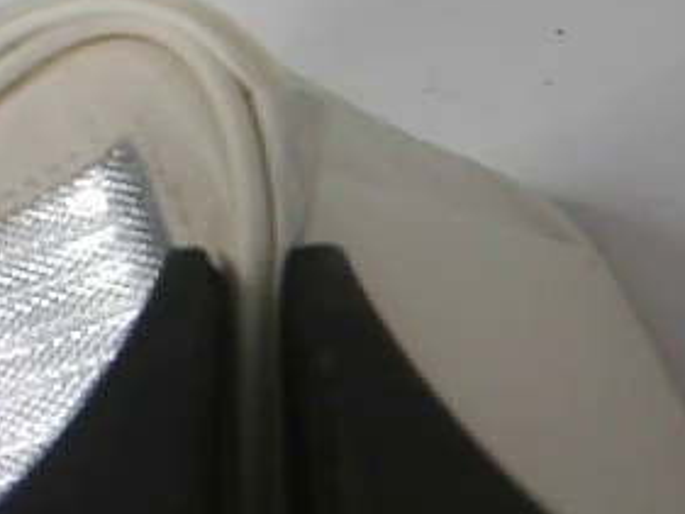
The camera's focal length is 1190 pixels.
camera-to-pixel column 371, row 447 distance:
0.09 m
pixel column 271, row 408 ↔ pixel column 362, row 25 distance:
0.18 m
farther item, pixel column 440, row 434 vs pixel column 362, row 25:
pixel column 362, row 25
